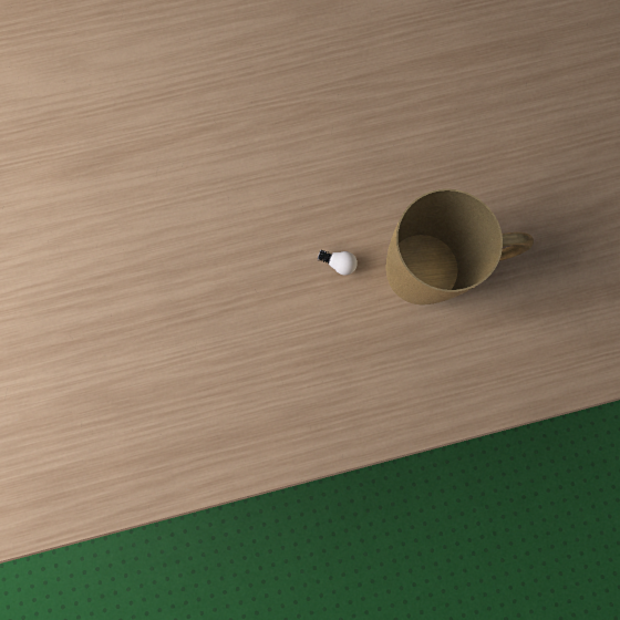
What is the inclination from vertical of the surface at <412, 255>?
~90 degrees
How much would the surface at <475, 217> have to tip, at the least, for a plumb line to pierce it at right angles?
~88 degrees
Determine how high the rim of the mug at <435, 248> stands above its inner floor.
~3.6 in
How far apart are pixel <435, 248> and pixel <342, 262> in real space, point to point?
~3.5 in
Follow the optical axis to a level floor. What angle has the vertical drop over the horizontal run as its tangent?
~81 degrees
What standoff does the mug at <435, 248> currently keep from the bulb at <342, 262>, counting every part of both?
~1.0 in
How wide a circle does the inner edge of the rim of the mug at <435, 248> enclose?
~3.0 in
